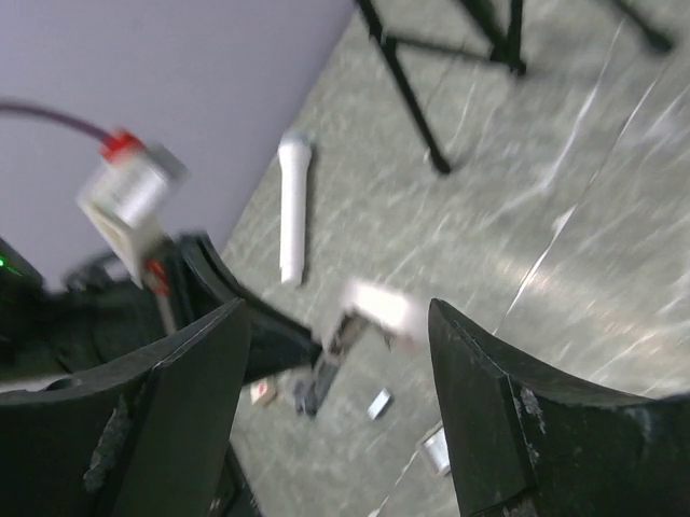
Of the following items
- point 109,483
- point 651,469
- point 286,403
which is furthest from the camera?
point 286,403

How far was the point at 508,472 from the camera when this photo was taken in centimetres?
7.1

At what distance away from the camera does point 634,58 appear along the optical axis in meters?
0.343

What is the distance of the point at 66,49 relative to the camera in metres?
0.556

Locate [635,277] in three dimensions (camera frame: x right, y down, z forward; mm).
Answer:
(196, 15, 291)

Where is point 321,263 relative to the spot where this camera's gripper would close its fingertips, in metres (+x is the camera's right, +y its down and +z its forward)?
(-0.034, -0.009, 0.388)

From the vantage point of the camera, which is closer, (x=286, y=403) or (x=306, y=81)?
(x=286, y=403)

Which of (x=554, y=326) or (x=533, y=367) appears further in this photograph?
(x=554, y=326)

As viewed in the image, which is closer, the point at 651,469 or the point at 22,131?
the point at 651,469

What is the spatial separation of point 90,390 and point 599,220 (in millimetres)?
345

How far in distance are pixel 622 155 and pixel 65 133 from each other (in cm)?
67.5

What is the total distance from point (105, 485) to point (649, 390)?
30.5cm

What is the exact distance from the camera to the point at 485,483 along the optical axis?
0.083m

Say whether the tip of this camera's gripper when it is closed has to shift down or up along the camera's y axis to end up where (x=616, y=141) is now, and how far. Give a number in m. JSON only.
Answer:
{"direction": "up", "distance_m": 0.109}

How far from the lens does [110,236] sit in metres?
0.224

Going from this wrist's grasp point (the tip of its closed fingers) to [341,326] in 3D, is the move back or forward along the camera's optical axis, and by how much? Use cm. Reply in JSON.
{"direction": "forward", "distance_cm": 11.9}

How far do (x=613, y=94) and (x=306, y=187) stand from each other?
0.393 metres

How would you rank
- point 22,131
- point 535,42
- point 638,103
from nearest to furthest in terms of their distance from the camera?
point 638,103 → point 535,42 → point 22,131

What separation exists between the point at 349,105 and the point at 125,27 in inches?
12.86

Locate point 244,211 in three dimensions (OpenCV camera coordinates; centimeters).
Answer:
(-18.7, -7.6, 72.9)

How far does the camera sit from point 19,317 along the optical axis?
0.755 feet

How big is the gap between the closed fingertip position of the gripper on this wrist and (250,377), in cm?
15.9

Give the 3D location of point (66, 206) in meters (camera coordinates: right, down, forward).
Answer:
(-0.426, -0.074, 0.625)

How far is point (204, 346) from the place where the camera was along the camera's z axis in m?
0.104

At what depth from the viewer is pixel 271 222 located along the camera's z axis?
656 mm

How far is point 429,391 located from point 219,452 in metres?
0.284

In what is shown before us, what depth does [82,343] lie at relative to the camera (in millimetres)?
248
